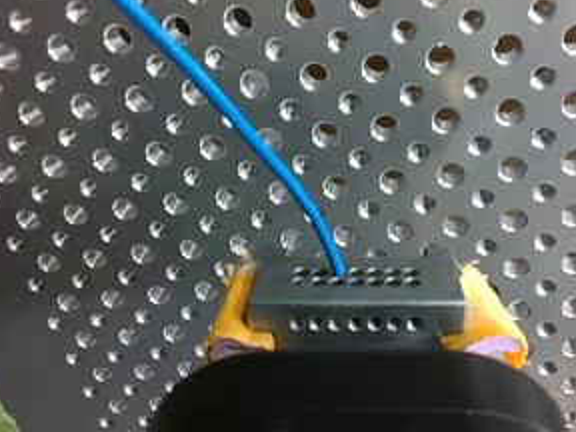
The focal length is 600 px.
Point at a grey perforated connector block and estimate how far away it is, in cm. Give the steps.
Location: (387, 307)
Endpoints: (251, 299), (463, 299)
Size in pixels = 463 − 251 = 212 px
Real size ≈ 4.0 cm
Depth = focal length × real size ÷ size in pixels = 600 × 4.0 ÷ 212 = 11.3 cm
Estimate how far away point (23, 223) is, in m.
0.23
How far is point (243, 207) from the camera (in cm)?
21.9
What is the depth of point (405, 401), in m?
0.08
